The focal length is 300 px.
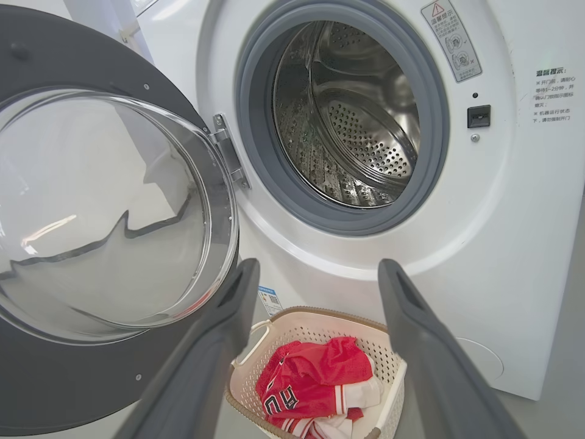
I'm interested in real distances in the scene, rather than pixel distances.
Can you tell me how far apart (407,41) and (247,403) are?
22.53 inches

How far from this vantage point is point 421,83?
30.3 cm

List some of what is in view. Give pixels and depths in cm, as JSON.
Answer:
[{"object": "grey seal", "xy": [437, 122], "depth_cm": 31.5}, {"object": "basket", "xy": [315, 322], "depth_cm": 59.8}]

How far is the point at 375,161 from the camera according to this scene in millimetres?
670

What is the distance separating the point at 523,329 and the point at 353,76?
530 mm

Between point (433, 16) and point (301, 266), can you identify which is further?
point (301, 266)

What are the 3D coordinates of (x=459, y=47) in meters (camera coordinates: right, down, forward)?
(0.159, -0.164, 0.272)

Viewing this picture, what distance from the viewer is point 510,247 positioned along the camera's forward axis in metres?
0.323

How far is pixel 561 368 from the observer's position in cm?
46.7

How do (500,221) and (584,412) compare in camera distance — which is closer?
(500,221)

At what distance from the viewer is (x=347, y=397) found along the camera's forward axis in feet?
1.563

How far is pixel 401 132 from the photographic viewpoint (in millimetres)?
603

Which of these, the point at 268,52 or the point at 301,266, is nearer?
the point at 268,52

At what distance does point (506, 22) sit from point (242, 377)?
0.596 metres

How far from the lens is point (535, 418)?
16.53 inches

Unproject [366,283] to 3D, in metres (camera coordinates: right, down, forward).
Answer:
(0.123, 0.108, 0.497)

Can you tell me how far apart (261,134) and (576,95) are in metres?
0.398

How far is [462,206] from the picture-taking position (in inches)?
13.71
